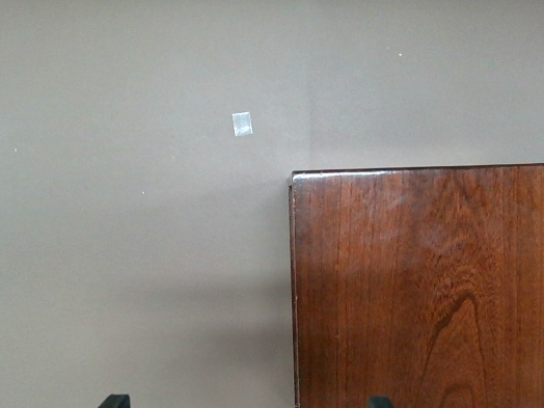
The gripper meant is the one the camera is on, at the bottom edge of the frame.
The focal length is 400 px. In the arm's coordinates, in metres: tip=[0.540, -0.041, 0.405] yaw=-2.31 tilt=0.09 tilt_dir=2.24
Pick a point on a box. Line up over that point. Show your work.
Box: pixel (433, 323)
Spot straight below the gripper: (272, 247)
Error right in the picture: about 0.152 m
Error up in the picture: about -0.040 m
Picture right, in the arm's axes = (cos(yaw), sin(yaw)) = (cos(-2.31), sin(-2.31)) = (-0.674, -0.739)
Picture up, in the arm's axes = (-sin(yaw), cos(yaw)) = (0.739, -0.674)
Move = error right * picture right + error up * picture up = 0.152 * (-0.674, -0.739) + (-0.040) * (0.739, -0.674) = (-0.132, -0.085) m
New position = tip + move = (0.540, -0.041) + (-0.132, -0.085) = (0.408, -0.126) m
Distance to move = sqrt((-0.132)^2 + (-0.085)^2) = 0.157 m
Lined up before moving (within 0.02 m)? 0.157 >= 0.02, so no
